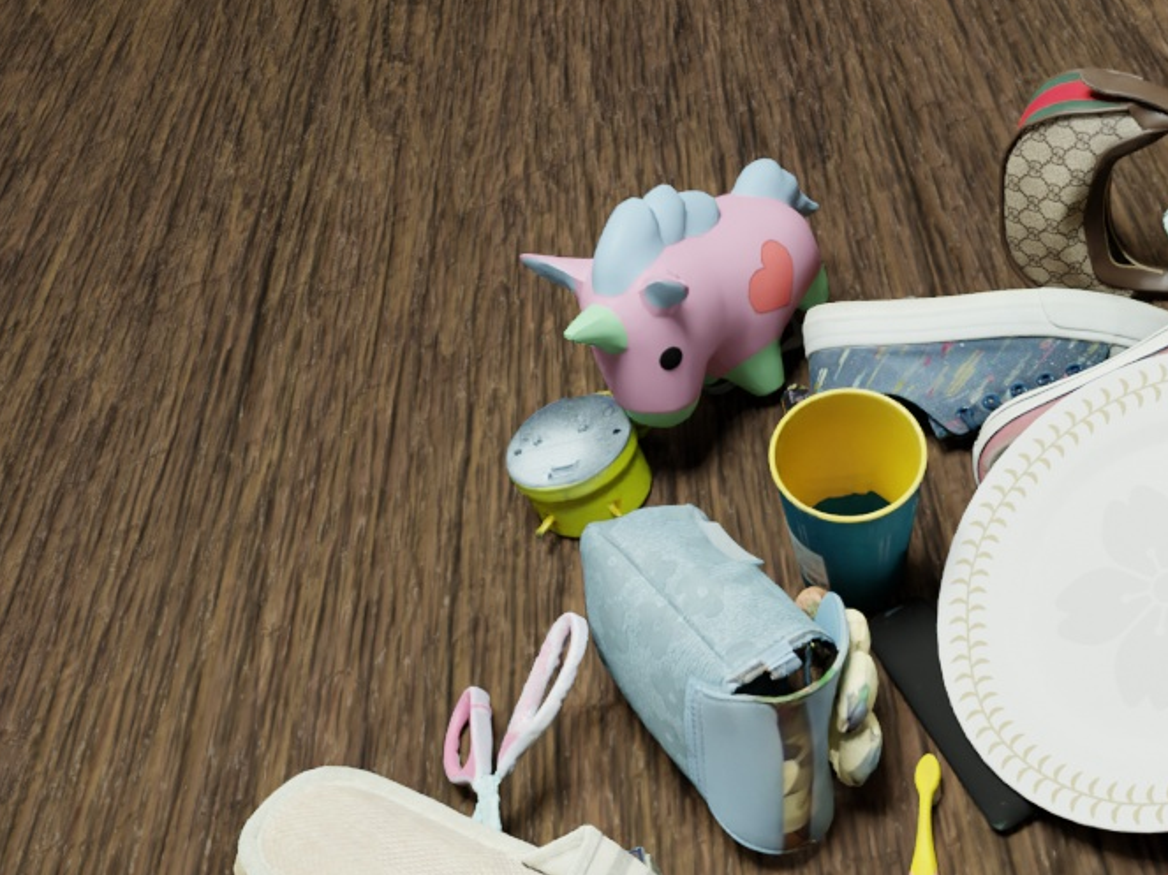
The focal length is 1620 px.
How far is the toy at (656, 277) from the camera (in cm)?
99.0
